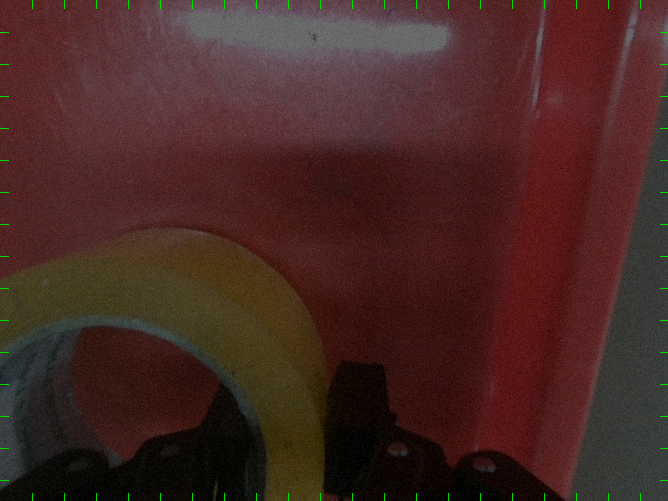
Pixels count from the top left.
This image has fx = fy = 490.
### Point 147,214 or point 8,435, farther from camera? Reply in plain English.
Of the two, point 147,214 and point 8,435, the farther is point 147,214.

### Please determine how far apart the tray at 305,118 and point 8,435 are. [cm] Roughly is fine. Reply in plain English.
A string stretched from the tray at 305,118 to point 8,435 would measure 13 centimeters.

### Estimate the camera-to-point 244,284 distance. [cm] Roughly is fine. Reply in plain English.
The estimated depth of point 244,284 from the camera is 14 centimeters.

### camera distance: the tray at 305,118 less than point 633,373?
Yes.

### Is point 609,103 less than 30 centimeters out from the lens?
Yes.

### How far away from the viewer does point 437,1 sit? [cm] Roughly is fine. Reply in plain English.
Point 437,1 lies at roughly 15 centimeters from the camera.

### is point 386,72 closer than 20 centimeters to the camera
Yes.

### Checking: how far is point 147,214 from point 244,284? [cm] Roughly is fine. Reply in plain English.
The distance from point 147,214 to point 244,284 is 6 centimeters.

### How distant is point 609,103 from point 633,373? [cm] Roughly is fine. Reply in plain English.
Between point 633,373 and point 609,103, the distance is 11 centimeters.

